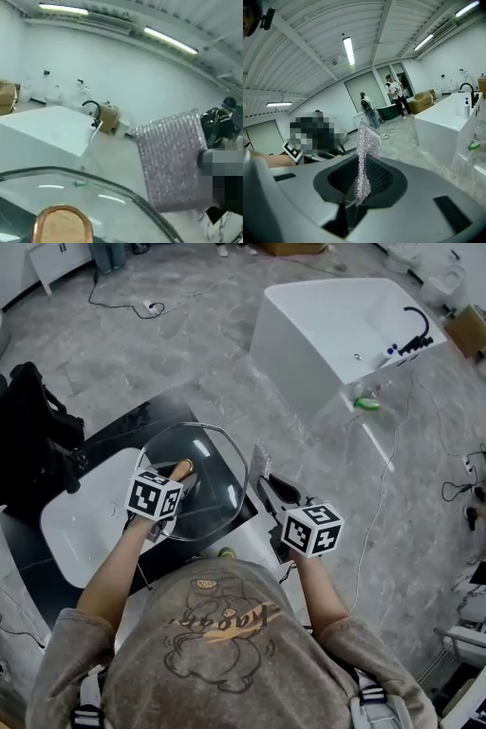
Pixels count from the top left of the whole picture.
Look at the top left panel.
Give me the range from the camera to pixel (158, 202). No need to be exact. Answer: 19 centimetres.
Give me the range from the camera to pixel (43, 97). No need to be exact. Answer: 440 centimetres.
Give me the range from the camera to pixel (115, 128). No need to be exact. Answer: 445 centimetres.
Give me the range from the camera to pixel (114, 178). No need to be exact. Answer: 204 centimetres.
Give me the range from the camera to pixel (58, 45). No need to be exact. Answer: 424 centimetres.
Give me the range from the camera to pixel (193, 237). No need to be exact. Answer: 157 centimetres.
